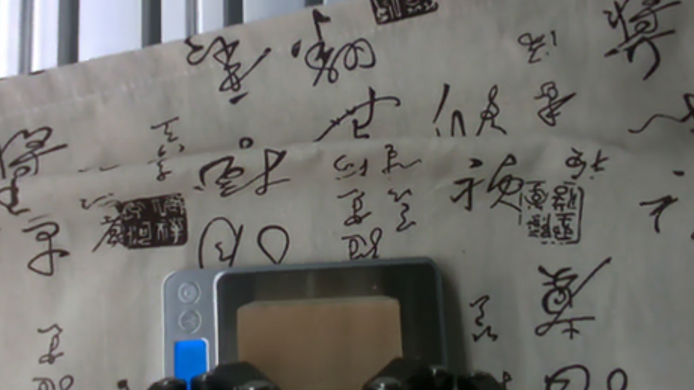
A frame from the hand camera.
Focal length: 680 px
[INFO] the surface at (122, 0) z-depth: 321 millimeters
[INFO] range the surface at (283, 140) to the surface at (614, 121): 155 millimeters
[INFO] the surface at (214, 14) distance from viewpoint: 322 millimeters
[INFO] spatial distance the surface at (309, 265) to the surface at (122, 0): 154 millimeters
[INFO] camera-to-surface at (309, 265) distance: 302 millimeters
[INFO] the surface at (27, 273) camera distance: 306 millimeters
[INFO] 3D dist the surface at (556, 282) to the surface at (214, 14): 203 millimeters
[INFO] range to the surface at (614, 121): 320 millimeters
